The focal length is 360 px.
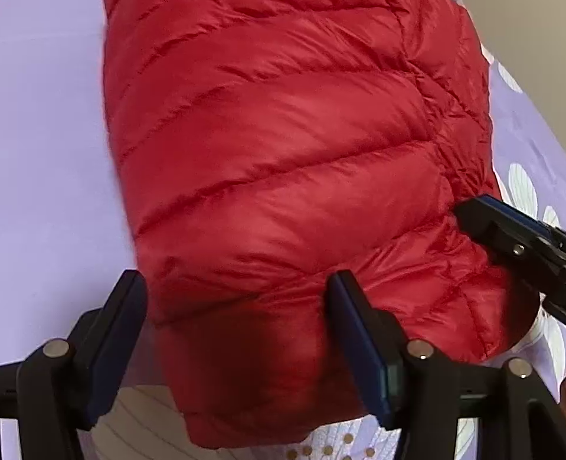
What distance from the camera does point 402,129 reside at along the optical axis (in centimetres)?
13.5

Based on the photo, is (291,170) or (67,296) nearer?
(291,170)

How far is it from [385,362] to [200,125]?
0.322 ft

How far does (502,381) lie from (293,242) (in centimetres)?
7.5

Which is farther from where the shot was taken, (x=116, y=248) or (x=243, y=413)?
(x=116, y=248)

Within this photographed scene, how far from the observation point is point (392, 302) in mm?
129

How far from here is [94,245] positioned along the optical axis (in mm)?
176

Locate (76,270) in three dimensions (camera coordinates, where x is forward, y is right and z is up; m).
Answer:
(0.166, -0.106, -0.024)

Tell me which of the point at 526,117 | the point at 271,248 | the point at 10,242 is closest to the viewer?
the point at 271,248

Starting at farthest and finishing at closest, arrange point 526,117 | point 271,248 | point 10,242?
1. point 526,117
2. point 10,242
3. point 271,248

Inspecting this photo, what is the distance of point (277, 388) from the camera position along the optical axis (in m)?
0.11

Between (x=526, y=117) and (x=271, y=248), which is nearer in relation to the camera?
(x=271, y=248)

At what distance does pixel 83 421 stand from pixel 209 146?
0.09 metres

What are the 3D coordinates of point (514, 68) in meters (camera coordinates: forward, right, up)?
(0.901, 0.758, 0.474)

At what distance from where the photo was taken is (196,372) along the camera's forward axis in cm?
12.1

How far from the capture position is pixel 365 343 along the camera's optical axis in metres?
0.09

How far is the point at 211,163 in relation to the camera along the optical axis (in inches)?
4.72

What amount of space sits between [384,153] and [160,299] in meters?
0.10

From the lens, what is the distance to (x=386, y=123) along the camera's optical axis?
13.2 centimetres

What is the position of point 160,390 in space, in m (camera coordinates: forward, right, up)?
(0.155, -0.056, -0.078)

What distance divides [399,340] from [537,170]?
0.46 meters

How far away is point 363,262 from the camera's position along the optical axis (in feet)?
0.42

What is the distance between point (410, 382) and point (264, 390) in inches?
2.20
